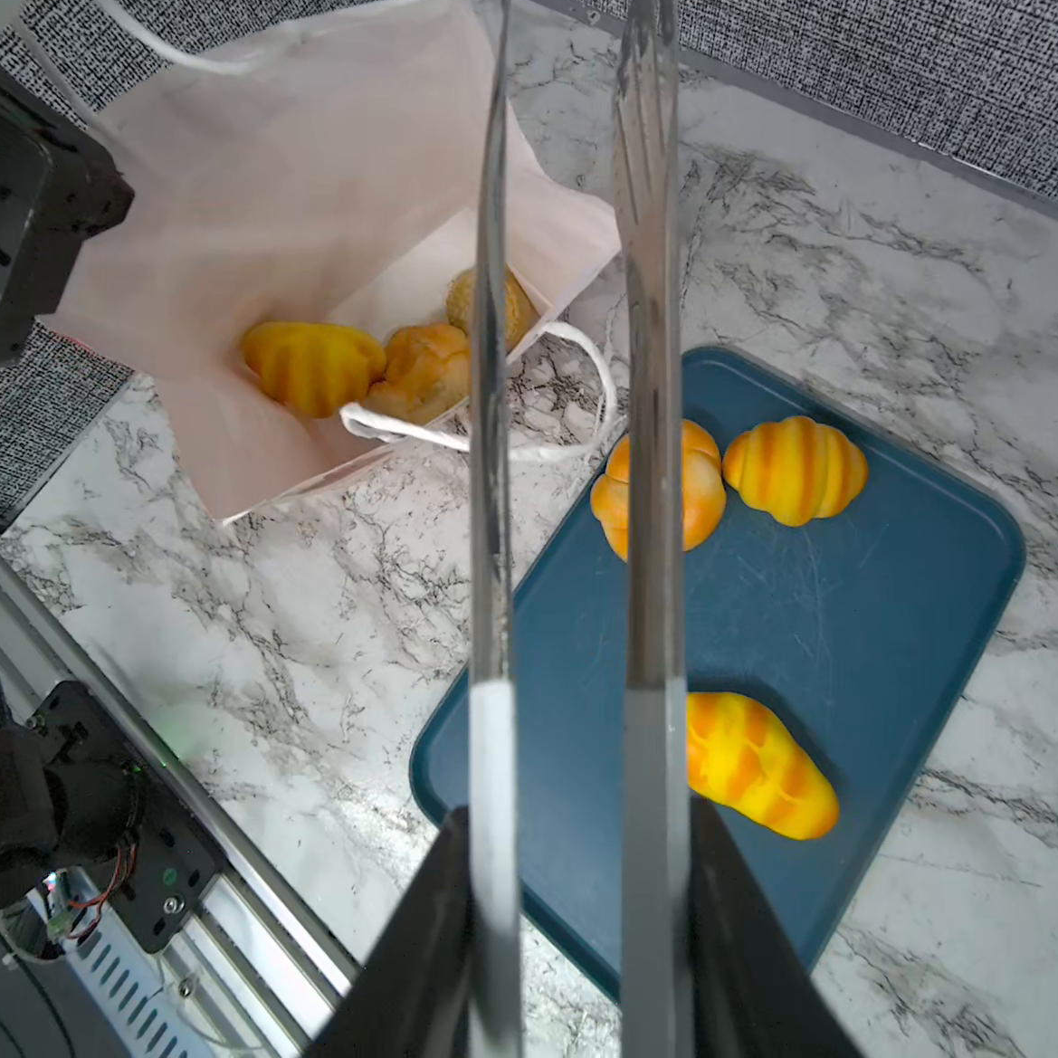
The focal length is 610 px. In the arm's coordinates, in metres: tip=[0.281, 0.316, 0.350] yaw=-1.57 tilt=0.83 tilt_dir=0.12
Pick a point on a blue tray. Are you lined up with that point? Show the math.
Blue tray: pixel (837, 614)
Going straight down, the gripper lands at: (646, 767)
Offset right in the picture ~ 0.132 m
Offset up in the picture ~ 0.091 m
Picture right, in the arm's axes = (cos(yaw), sin(yaw)) = (cos(-1.57), sin(-1.57)) = (0.001, -1.000)
Picture up, in the arm's axes = (-sin(yaw), cos(yaw)) = (1.000, 0.001)
Move = offset right * picture right + offset up * picture up = 0.132 * (0.001, -1.000) + 0.091 * (1.000, 0.001) = (0.091, -0.132) m
Target = tip + move = (0.281, 0.316) + (0.091, -0.132) = (0.372, 0.184) m
Length of the move = sqrt(0.091**2 + (-0.132)**2) = 0.160 m
Lined up (within 0.02 m)? 0.160 >= 0.02, so no
